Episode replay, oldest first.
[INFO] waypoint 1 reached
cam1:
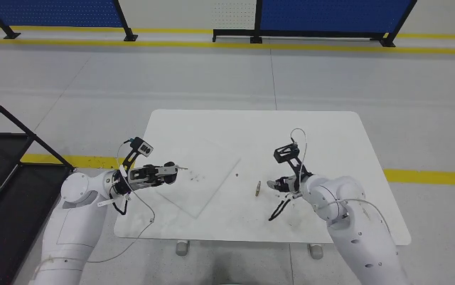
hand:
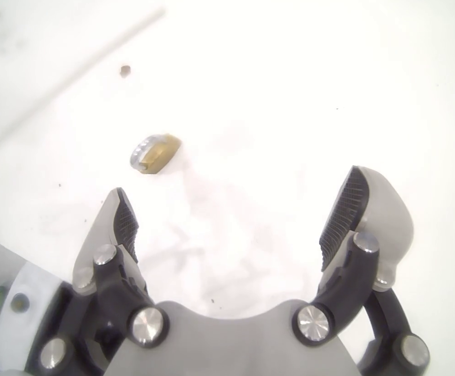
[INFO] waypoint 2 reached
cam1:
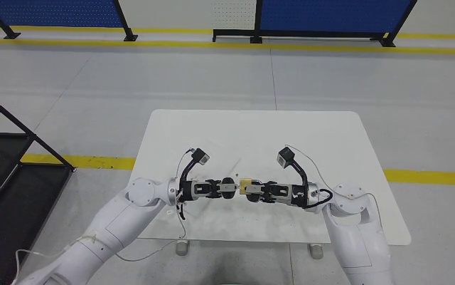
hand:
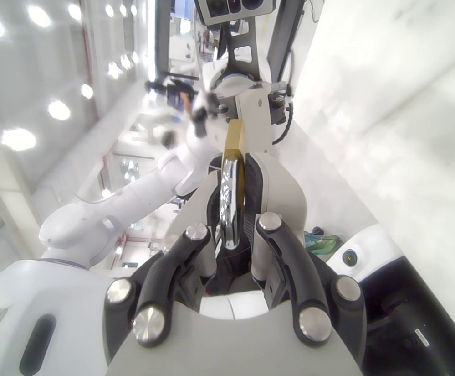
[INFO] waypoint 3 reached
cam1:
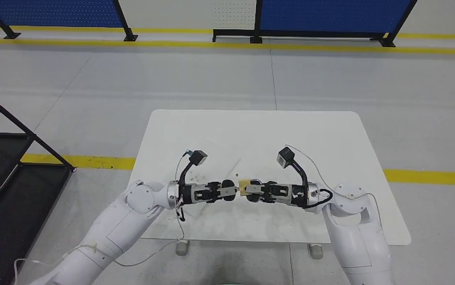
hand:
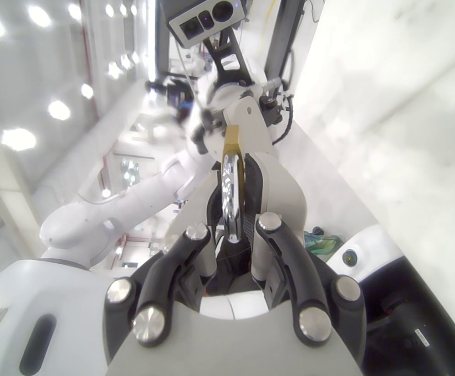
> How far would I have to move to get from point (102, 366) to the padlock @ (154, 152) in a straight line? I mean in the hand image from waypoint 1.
approximately 14.9 centimeters
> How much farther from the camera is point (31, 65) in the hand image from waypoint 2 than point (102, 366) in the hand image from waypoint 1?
323.1 centimeters
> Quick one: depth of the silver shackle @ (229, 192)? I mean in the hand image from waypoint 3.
approximately 10.4 centimeters
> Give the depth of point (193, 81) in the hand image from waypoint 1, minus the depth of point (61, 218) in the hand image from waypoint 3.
-22.1 centimeters
